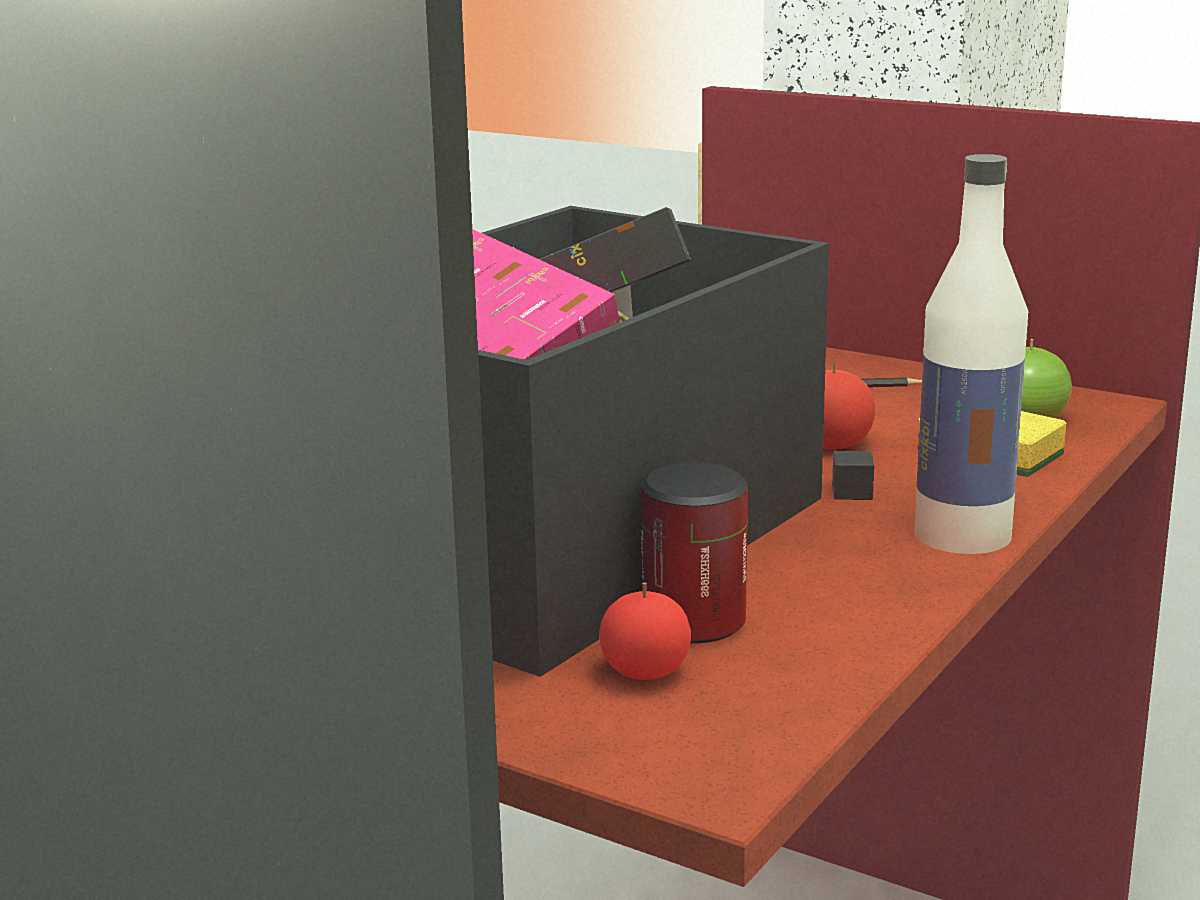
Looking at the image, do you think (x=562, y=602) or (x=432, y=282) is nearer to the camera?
(x=432, y=282)

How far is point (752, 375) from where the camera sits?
1.276m

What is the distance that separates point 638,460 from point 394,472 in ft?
1.792

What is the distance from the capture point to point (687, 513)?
1.130 m

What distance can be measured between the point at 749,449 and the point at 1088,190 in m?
0.529

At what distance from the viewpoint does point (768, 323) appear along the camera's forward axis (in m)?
1.280

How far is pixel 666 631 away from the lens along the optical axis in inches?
43.03

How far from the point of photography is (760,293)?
1.262m

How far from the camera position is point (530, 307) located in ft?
3.811

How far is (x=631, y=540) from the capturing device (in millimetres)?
1185

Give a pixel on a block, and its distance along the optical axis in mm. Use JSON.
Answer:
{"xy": [853, 475], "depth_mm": 1398}

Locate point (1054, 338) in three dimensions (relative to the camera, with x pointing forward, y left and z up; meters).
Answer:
(1.667, -0.452, 0.111)

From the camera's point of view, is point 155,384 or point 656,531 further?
point 656,531

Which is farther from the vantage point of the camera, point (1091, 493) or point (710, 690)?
point (1091, 493)

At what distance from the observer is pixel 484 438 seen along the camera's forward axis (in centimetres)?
109.2

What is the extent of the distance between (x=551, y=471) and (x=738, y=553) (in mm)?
154

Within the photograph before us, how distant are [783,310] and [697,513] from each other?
0.776 feet

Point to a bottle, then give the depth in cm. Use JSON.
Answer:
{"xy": [972, 380], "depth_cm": 125.1}

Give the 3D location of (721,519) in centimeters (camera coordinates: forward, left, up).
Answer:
(113.5, -8.2, -4.7)
